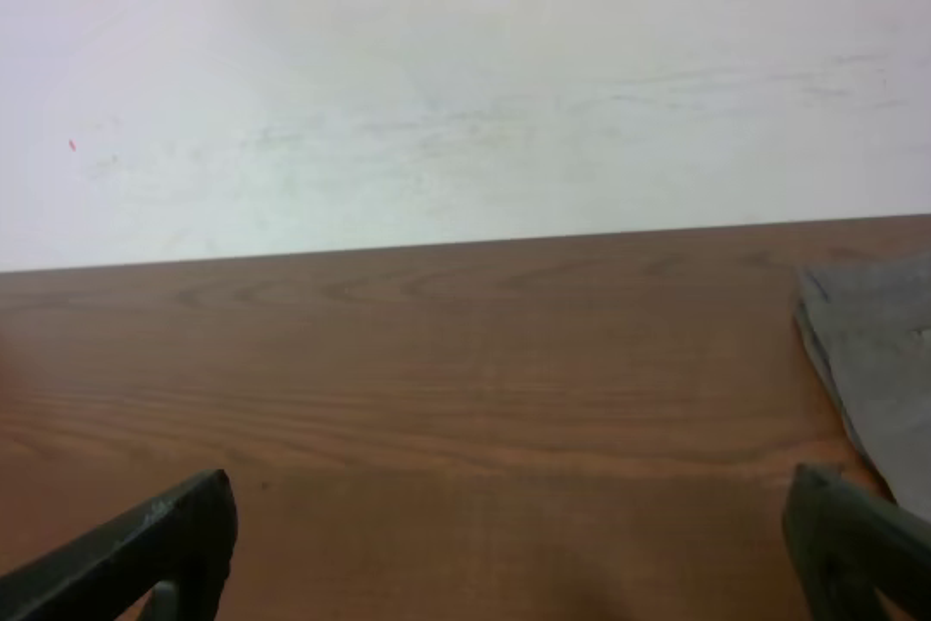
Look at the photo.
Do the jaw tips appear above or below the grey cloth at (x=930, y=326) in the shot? below
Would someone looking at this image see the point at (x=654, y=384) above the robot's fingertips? yes
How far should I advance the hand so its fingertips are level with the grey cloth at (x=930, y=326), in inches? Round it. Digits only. 10
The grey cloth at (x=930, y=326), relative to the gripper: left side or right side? right
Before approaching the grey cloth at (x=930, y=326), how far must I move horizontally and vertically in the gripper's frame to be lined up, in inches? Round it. 11 to the right, 3 down
